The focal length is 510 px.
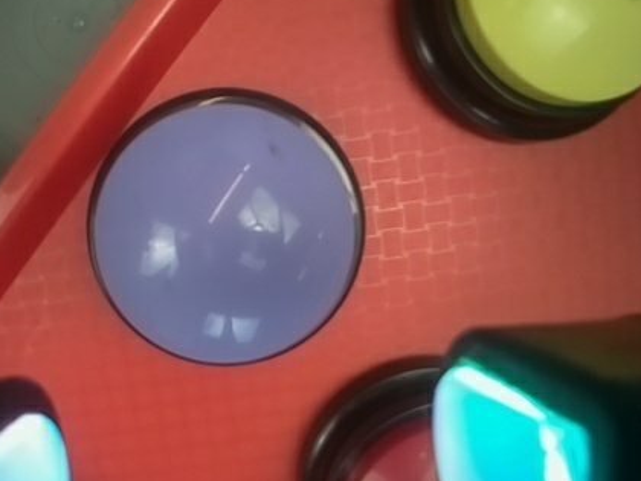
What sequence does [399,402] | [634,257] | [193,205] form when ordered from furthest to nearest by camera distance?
1. [634,257]
2. [399,402]
3. [193,205]

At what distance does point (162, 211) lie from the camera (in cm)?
12.8

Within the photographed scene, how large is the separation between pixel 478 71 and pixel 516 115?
21mm

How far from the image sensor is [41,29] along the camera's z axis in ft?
0.68

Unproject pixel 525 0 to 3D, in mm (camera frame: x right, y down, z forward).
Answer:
(54, -63, 134)

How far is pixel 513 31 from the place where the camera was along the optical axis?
13.6 centimetres

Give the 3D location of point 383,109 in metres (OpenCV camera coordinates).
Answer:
(0.021, -0.043, 0.166)

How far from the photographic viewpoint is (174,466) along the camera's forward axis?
17.1 centimetres

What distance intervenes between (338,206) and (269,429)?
0.09 meters

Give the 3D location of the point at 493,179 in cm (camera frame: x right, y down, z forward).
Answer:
(5.8, -2.0, 17.5)

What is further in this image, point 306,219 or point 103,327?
point 103,327

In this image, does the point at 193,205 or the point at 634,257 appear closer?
the point at 193,205

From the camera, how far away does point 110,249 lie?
0.13 metres

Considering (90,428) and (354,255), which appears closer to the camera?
(354,255)

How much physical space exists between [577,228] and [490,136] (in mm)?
45

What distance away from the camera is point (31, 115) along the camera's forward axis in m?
0.21

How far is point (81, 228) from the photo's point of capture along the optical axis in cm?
15.8

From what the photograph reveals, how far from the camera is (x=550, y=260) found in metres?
0.18

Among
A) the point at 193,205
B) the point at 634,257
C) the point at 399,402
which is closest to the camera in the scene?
the point at 193,205

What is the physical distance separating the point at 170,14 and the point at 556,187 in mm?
138

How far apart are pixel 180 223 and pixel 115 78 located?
0.165 feet

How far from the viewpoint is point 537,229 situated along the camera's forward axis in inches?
7.06

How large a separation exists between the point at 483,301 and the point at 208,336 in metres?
0.10
